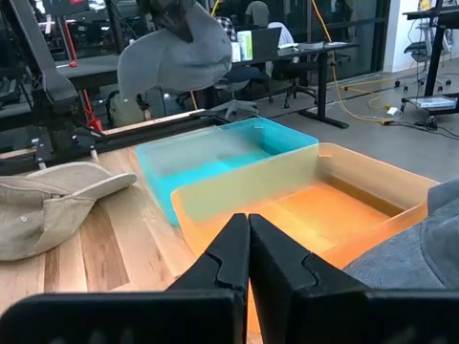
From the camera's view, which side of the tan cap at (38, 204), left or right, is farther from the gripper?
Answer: left
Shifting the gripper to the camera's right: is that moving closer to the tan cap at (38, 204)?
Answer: no
